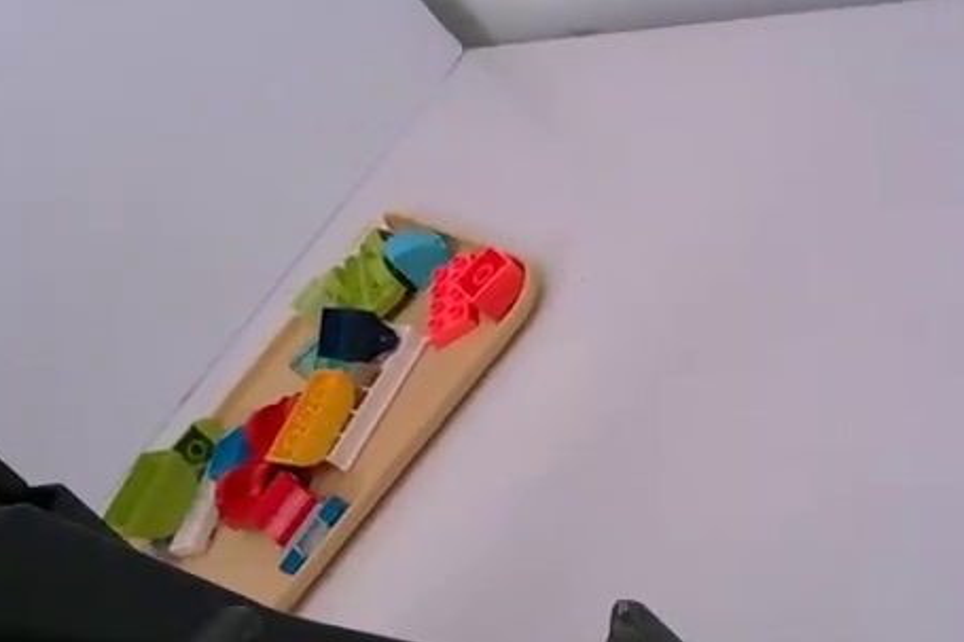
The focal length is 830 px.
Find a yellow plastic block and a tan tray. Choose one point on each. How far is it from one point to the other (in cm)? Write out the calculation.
Yellow plastic block: pixel (316, 420), depth: about 48.7 cm
Tan tray: pixel (242, 560), depth: about 51.1 cm
Offset in the image plane: about 10.1 cm
Depth offset = 51.1 - 48.7 = 2.4 cm
Straight-line distance = sqrt(offset in the image plane^2 + depth offset^2) = sqrt(10.1^2 + 2.4^2) = 10.4 cm
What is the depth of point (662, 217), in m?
0.427
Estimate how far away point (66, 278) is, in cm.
70.4
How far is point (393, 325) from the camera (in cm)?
52.4
